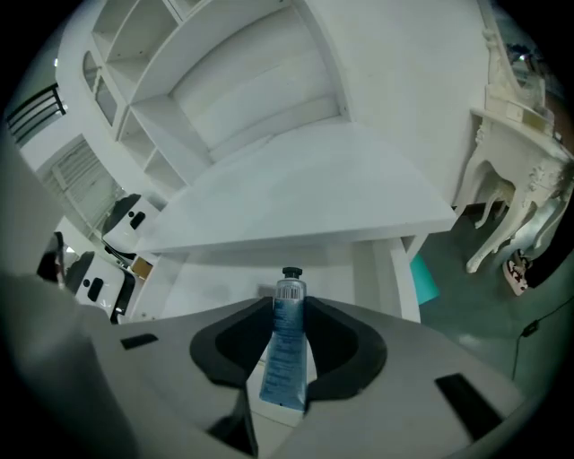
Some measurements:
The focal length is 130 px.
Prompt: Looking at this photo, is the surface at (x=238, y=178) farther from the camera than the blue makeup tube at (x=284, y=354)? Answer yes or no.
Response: yes

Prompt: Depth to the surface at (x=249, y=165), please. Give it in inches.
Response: 12.6 inches or so.

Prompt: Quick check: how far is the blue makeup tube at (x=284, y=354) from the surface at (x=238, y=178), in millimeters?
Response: Just about 305 millimeters.

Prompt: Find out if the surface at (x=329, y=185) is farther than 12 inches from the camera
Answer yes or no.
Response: no

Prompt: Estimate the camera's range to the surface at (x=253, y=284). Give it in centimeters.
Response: Roughly 24.7 centimeters.

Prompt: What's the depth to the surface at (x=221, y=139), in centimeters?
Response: That's 58.5 centimeters.

